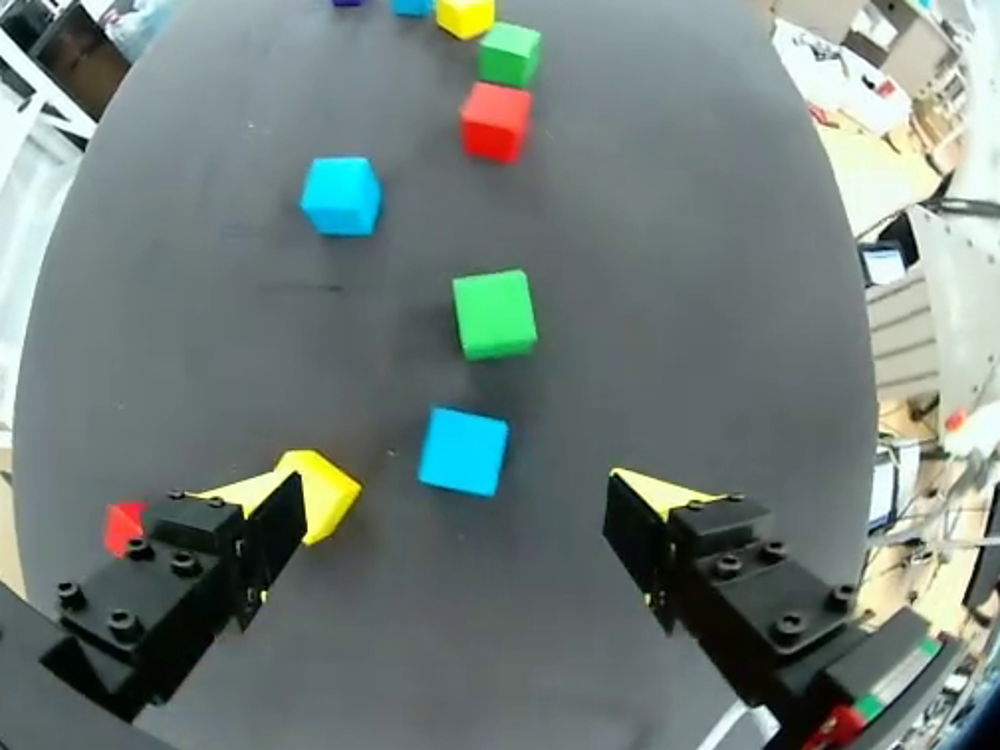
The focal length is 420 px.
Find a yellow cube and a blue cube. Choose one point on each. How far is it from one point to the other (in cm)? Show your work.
Yellow cube: at (318, 493), depth ≈ 15.9 cm
Blue cube: at (465, 451), depth ≈ 15.7 cm
Gap across the image ≈ 6.5 cm
Depth gap = 15.9 - 15.7 = 0.2 cm
Total distance = √(gap across the image² + depth gap²) = √(6.5² + 0.2²) = 6.5 cm
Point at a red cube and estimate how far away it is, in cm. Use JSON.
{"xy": [125, 528], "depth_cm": 15.3}
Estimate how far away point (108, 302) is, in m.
0.224
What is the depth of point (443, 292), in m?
0.206
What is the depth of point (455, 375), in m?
0.195
